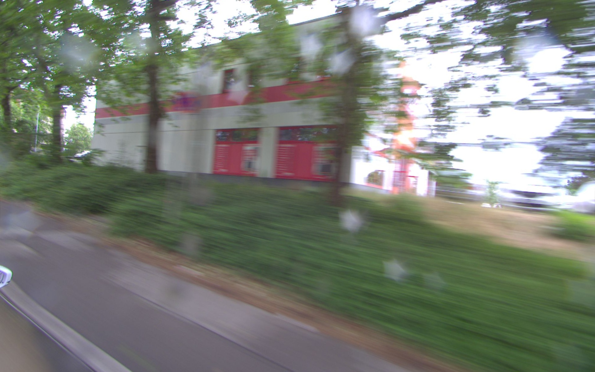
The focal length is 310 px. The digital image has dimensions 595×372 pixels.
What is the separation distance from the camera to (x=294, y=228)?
5.35 metres

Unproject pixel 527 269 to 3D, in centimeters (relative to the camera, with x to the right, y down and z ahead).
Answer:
(330, 104, 440)

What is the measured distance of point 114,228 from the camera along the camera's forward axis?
6.17 m

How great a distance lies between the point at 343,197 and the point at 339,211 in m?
0.51

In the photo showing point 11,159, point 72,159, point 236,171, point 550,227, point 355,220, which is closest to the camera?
point 355,220

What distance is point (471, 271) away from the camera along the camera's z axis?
367 cm

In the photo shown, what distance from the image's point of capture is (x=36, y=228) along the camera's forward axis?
6.10m

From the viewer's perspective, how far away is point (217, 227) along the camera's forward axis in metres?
5.23

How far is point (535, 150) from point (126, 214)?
8.52m

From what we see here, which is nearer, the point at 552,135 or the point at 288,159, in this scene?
the point at 552,135

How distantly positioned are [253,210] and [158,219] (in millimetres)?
1996

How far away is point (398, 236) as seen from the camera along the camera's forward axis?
5.61 meters

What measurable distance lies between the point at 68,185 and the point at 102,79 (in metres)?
3.30

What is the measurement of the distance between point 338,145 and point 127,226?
447cm

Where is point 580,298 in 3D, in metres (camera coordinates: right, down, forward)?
(3.27, 1.16, 3.55)

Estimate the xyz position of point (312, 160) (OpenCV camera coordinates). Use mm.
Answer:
(654, -1548, 14641)

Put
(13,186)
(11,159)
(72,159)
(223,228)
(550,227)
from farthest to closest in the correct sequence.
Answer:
(11,159) > (72,159) > (13,186) > (550,227) > (223,228)

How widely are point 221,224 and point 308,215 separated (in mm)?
1726

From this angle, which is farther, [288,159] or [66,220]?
[288,159]

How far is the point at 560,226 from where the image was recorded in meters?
8.85

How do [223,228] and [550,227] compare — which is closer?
[223,228]

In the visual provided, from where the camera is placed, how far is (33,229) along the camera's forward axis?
6020 millimetres

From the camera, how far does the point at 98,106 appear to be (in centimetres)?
2512
